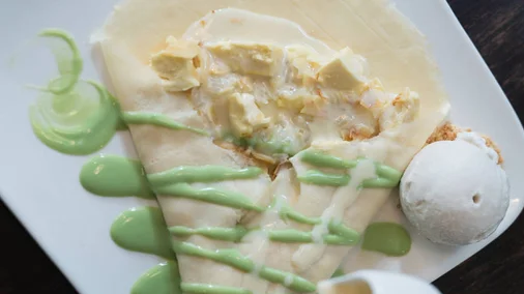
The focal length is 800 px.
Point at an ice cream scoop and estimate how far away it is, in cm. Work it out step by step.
Location: (456, 190)
Endpoints: (430, 239), (484, 139)
Apparent span = sqrt((484 - 430)^2 + (239 - 139)^2) = 114 px
Real span: about 5.9 cm
Distance from the camera = focal length * real span / apparent span = 800 * 5.9 / 114 = 41.4 cm
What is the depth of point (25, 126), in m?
0.40
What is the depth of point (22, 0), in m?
0.40
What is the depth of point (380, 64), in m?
0.45
